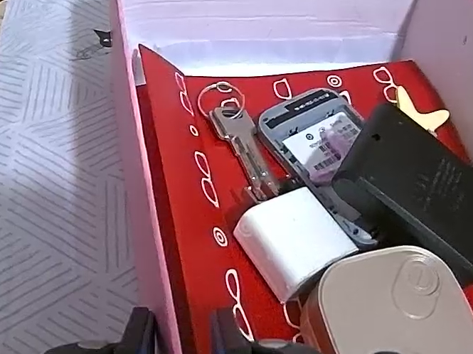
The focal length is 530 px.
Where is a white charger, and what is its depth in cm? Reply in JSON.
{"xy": [294, 242], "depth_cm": 24.1}
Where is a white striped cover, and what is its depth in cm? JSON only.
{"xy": [42, 183], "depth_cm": 28.6}
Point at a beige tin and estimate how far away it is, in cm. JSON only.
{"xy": [396, 313], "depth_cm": 21.8}
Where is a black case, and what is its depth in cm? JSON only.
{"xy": [417, 191], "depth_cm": 24.8}
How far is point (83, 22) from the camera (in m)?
0.371
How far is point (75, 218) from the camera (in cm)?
27.3
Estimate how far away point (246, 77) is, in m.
0.327
